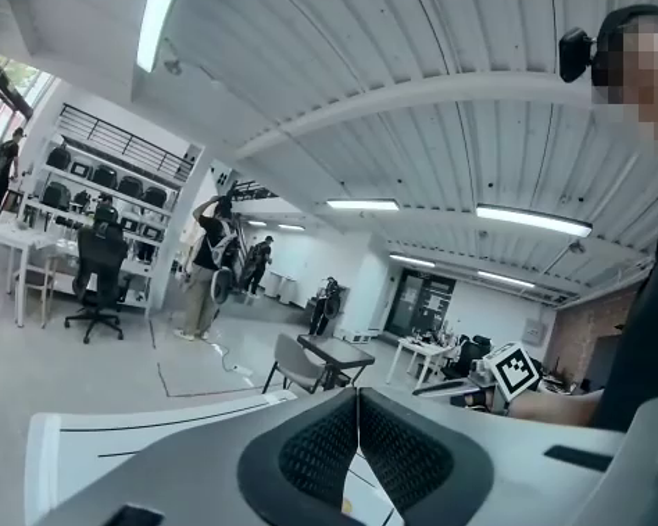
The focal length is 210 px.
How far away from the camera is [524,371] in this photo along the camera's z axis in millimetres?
205

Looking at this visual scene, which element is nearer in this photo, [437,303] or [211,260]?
[211,260]

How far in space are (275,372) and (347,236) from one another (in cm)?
386.7

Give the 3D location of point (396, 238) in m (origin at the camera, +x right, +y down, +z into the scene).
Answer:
(1.780, -0.694, 5.418)

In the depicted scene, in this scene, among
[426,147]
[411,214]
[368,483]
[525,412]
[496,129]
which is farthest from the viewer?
[411,214]

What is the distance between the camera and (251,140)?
318.0cm

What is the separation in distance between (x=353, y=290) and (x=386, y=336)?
1.574 meters

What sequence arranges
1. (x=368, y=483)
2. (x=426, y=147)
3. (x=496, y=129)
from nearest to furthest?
1. (x=368, y=483)
2. (x=496, y=129)
3. (x=426, y=147)

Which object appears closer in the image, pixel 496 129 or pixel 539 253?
pixel 496 129

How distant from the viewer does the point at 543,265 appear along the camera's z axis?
123.13 inches

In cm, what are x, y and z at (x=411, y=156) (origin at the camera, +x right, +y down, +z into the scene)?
(98.6, -135.7, 237.4)

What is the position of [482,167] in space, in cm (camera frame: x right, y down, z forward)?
(170.7, -115.9, 195.5)

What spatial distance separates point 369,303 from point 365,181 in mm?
3085

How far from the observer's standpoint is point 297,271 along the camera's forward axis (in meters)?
5.845

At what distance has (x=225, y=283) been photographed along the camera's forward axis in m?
2.751

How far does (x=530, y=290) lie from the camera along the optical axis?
12.775ft

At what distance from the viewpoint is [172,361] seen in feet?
6.222

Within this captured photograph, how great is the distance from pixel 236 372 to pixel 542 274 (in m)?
5.730

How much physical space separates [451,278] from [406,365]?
2.523m

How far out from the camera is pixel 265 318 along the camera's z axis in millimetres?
4808

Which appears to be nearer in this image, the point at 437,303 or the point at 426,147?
the point at 426,147

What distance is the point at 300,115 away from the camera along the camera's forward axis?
234.9 cm

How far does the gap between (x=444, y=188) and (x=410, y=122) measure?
117.3 cm
